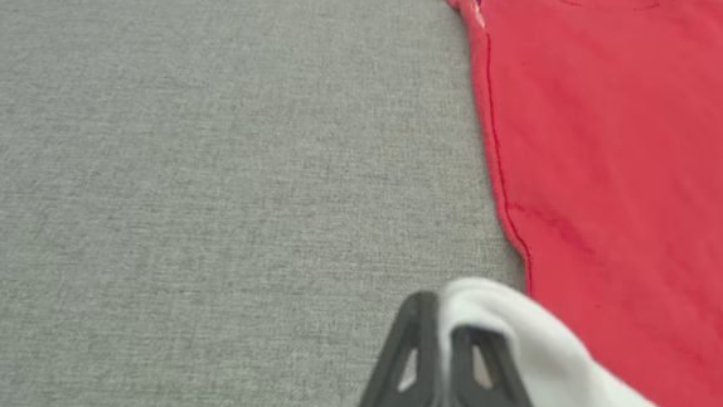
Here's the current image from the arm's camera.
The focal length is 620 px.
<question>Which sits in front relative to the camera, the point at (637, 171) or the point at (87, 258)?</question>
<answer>point at (87, 258)</answer>
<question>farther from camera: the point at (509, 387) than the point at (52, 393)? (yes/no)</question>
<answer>No.</answer>
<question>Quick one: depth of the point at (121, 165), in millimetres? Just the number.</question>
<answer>224</answer>
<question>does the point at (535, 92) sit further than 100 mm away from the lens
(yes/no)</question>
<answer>Yes.</answer>
